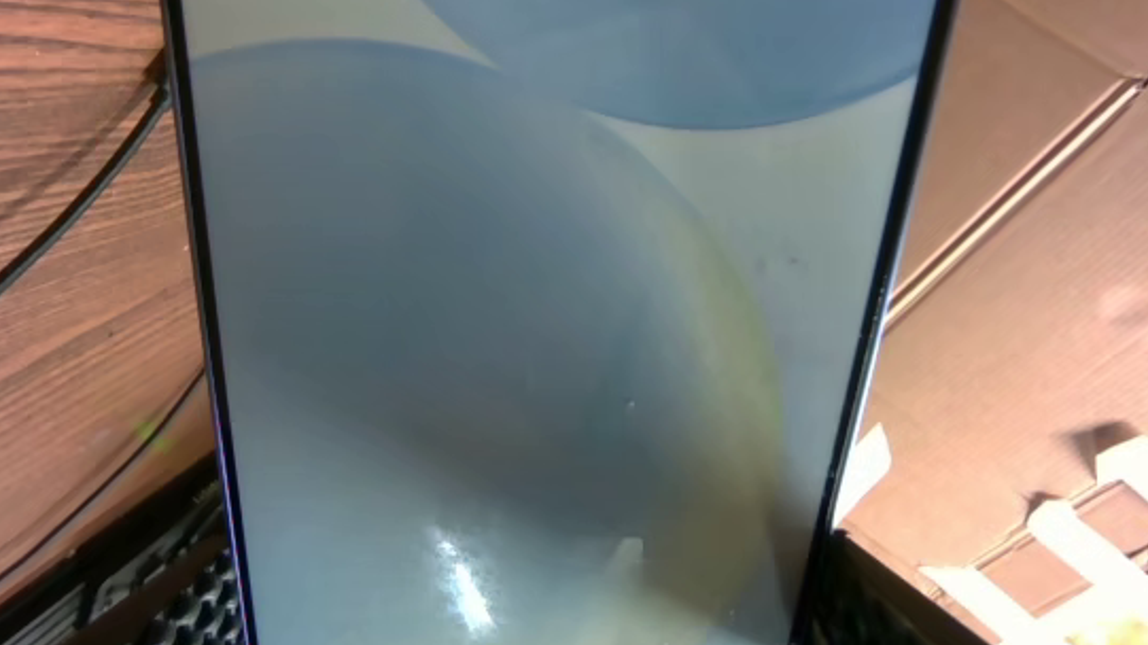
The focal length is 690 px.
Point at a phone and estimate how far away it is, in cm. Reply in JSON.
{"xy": [552, 151], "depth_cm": 7.0}
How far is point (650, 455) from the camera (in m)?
0.08
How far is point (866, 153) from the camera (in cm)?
6.9
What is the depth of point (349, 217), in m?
0.07
